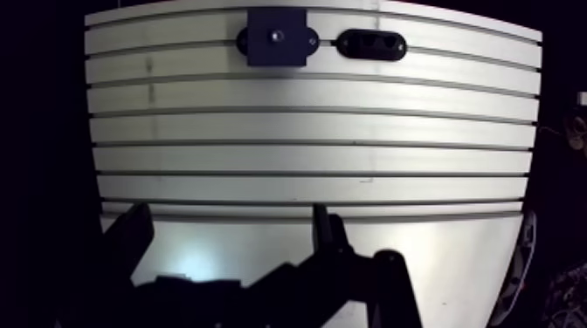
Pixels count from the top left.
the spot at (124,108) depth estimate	48.4 cm
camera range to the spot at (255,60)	40.1 cm
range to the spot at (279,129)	49.9 cm
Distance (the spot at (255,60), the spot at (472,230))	47.0 cm
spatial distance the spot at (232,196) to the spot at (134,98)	22.6 cm
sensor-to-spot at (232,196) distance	52.9 cm
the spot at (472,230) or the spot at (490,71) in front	The spot at (490,71)
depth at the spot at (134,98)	48.0 cm
